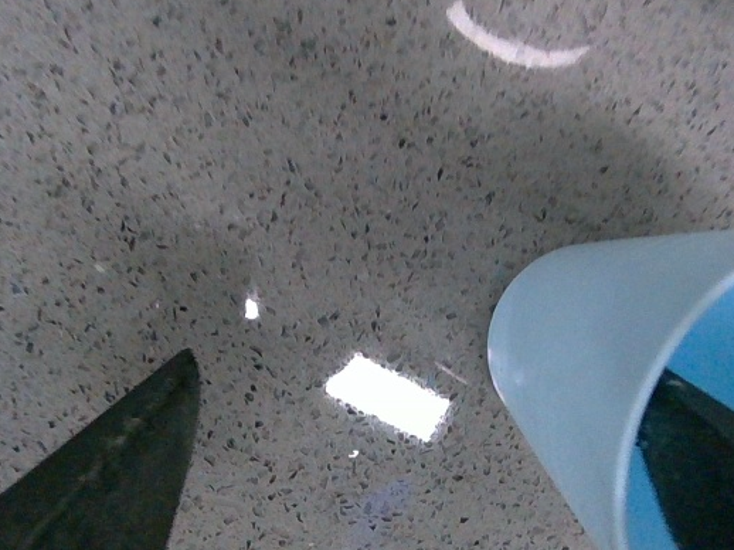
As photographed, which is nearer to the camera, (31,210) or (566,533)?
(31,210)

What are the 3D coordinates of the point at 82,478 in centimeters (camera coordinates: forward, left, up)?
(6.7, 3.4, -2.5)

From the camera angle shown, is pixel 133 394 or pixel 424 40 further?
pixel 424 40

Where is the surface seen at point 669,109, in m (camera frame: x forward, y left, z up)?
(0.166, -0.089, 0.048)

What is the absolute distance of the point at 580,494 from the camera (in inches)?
3.76

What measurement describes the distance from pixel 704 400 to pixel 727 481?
0.014 meters

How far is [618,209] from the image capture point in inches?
6.55

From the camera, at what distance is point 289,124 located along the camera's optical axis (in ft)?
0.488

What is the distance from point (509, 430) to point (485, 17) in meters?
0.118

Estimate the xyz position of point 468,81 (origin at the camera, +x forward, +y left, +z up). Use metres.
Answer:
(0.155, -0.028, 0.053)

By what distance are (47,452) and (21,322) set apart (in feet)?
0.118

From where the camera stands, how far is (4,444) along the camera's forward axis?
0.147 metres

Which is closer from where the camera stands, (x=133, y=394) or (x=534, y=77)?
(x=133, y=394)

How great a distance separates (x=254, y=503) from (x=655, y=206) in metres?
0.145

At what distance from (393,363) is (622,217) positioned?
8.0 centimetres

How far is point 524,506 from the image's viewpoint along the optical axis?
0.173 meters

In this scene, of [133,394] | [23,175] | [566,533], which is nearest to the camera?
[133,394]

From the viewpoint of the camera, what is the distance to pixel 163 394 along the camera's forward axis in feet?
0.278

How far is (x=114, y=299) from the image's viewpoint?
0.481ft

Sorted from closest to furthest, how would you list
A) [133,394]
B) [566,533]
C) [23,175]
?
[133,394] < [23,175] < [566,533]

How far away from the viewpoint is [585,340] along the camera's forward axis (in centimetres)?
10.2

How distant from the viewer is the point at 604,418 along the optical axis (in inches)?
3.46

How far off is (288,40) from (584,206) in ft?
0.312
